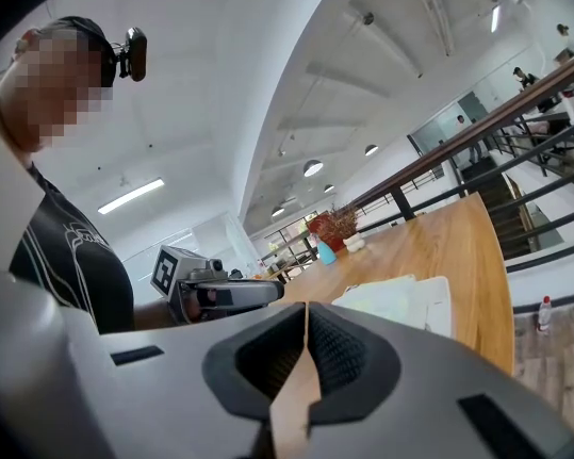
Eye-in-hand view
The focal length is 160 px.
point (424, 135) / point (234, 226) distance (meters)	7.81
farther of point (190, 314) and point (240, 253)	point (240, 253)
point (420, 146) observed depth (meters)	4.92
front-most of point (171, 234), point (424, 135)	point (171, 234)
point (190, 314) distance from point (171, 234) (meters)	4.04
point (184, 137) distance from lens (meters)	2.70
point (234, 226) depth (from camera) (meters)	3.90
